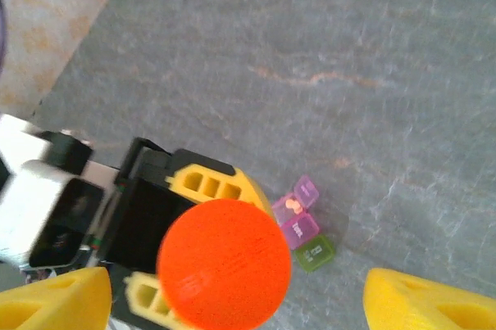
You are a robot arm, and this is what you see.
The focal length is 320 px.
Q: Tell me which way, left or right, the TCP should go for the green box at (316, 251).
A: right
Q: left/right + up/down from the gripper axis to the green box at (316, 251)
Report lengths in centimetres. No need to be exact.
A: right 9 centimetres; down 17 centimetres
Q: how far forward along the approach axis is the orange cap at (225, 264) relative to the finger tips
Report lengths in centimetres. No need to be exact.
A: about 2 centimetres
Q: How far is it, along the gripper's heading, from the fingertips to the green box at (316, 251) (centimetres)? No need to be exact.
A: about 20 centimetres
